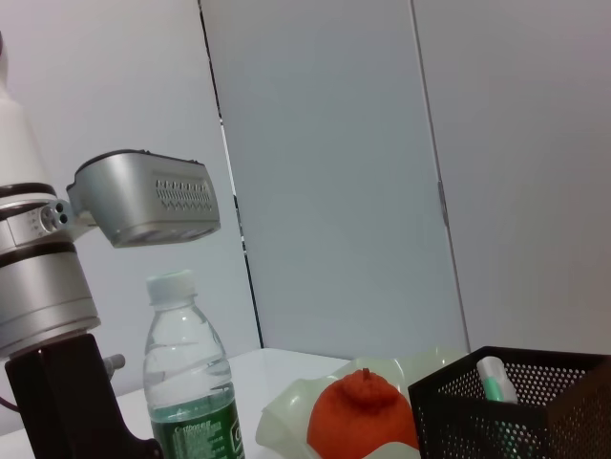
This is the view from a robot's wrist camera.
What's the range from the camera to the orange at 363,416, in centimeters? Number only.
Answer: 42.5
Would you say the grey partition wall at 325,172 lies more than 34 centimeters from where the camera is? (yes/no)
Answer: yes
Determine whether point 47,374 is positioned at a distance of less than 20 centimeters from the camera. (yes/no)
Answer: no
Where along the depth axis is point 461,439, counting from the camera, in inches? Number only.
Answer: 10.7
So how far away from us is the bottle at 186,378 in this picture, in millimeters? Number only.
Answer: 390
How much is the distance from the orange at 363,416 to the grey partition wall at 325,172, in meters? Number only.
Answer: 0.383
